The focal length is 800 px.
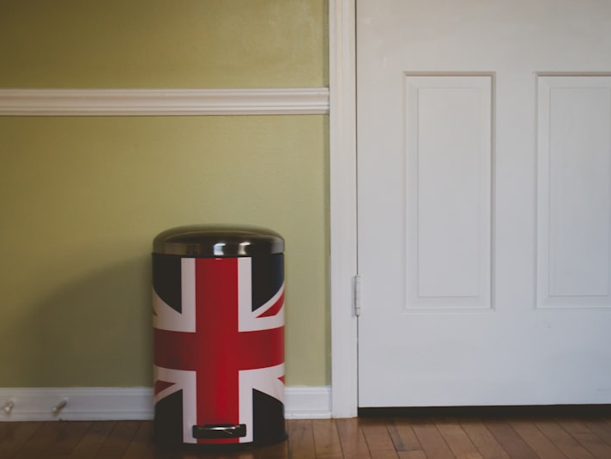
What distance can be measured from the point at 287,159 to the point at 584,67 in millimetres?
977

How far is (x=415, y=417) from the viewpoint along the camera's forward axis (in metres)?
2.51

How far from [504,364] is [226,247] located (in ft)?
3.23

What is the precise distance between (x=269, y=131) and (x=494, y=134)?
0.71 metres

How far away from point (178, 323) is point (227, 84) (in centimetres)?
78

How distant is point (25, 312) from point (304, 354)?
2.90ft

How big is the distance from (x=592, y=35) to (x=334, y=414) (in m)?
1.44

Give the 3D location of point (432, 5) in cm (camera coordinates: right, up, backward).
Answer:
(40, 70, -250)

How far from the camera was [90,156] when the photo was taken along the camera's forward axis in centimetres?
252

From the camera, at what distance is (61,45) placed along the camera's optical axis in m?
2.51

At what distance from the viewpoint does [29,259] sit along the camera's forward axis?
253 cm

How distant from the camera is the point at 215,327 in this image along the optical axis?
2.20m

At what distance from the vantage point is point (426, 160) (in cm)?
252

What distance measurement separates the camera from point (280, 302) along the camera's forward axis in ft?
7.54

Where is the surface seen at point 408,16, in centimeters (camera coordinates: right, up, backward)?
(32, 66, -250)

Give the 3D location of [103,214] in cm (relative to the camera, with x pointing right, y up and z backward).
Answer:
(-63, 5, -252)

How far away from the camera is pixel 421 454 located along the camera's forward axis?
7.00 feet

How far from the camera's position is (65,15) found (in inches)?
98.8
